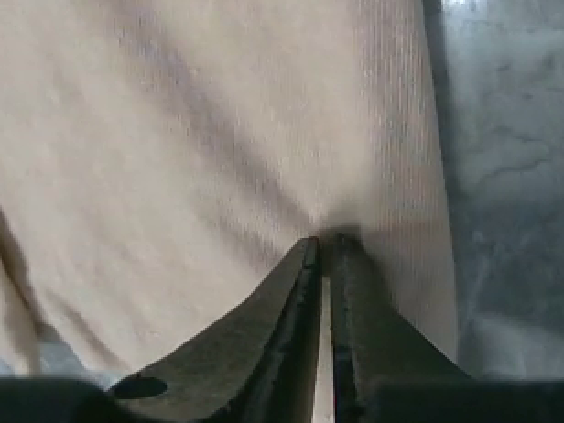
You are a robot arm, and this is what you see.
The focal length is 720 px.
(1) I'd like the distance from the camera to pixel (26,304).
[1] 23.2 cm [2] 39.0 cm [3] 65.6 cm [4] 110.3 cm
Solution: 1
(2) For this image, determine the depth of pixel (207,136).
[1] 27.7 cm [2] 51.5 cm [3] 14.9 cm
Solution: 3
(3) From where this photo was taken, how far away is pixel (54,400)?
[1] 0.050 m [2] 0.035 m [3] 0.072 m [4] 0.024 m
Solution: 2
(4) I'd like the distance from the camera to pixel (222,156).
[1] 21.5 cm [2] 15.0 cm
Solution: 2
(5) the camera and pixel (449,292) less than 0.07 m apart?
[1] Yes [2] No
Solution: 2
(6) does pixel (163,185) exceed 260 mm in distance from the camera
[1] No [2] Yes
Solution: 1
